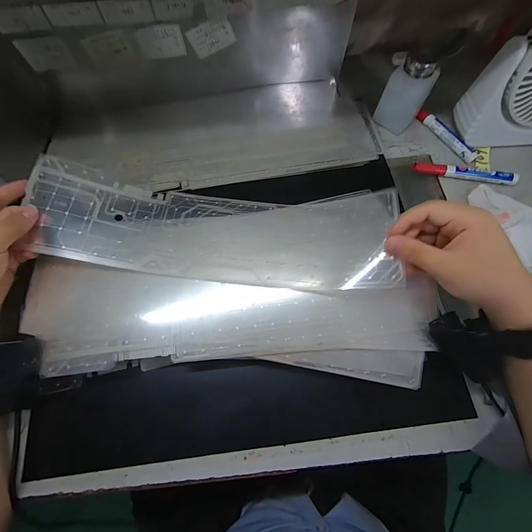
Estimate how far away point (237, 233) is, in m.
0.292
